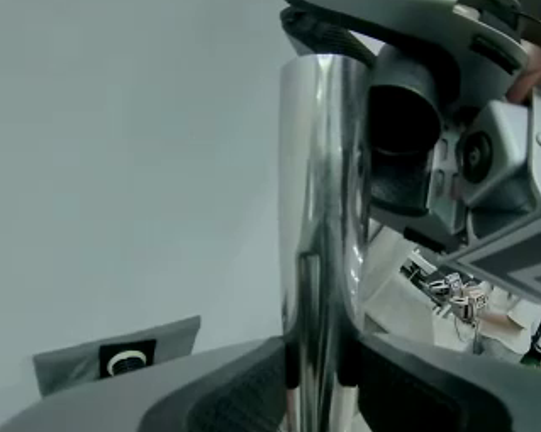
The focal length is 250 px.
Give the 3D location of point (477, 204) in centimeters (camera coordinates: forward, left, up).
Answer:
(7.0, -7.0, 0.4)

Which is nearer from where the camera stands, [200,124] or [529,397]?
[529,397]

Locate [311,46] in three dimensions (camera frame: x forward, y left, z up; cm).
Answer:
(11.5, -1.7, 8.6)

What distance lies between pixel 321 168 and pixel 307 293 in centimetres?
4.3

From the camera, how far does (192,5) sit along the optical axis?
0.17m

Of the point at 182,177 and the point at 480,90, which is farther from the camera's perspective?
the point at 182,177

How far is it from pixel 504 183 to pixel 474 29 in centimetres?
6.3

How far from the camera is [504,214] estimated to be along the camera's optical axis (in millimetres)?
62

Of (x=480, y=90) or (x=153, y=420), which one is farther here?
(x=480, y=90)

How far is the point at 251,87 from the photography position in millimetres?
254

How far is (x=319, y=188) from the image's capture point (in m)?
0.08

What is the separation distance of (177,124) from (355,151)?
0.650 ft

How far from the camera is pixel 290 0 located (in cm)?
10.0

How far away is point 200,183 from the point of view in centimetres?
29.2

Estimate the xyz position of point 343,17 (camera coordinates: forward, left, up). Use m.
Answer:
(0.093, -0.028, 0.088)

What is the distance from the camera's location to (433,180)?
9.3cm

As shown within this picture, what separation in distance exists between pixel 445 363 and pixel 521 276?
0.158 feet

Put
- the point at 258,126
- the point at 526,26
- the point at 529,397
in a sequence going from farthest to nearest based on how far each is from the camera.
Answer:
1. the point at 258,126
2. the point at 526,26
3. the point at 529,397

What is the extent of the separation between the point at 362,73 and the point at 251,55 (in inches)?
7.50

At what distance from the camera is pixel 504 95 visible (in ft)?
0.24

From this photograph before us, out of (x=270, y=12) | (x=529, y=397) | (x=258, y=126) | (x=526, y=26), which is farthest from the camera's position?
(x=258, y=126)

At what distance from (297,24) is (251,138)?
0.19 meters

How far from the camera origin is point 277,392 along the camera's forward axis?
88mm
